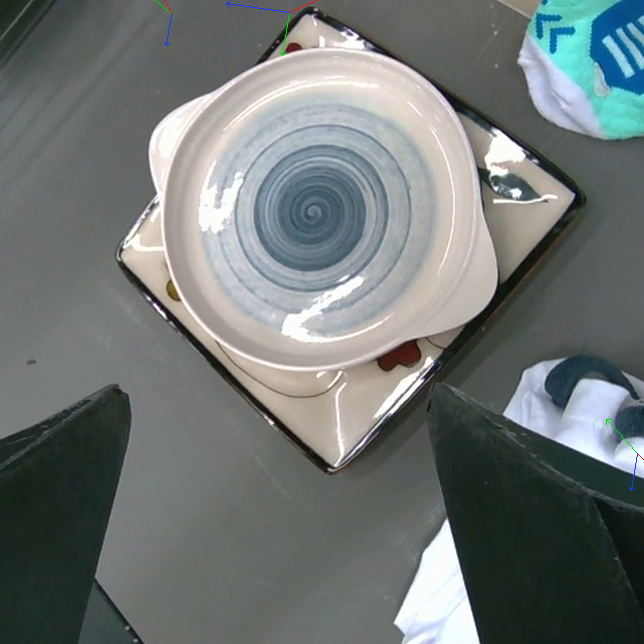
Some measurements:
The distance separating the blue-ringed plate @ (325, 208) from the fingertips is 18.6 centimetres.
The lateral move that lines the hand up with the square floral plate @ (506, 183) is 12.3 centimetres to the right.
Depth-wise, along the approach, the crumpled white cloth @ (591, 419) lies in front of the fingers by 4.0 centimetres.
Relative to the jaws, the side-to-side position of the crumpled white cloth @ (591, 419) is 14.1 centimetres to the right.
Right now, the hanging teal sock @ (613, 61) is 24.7 centimetres from the gripper tips.
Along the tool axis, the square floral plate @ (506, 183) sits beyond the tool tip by 16.5 centimetres.
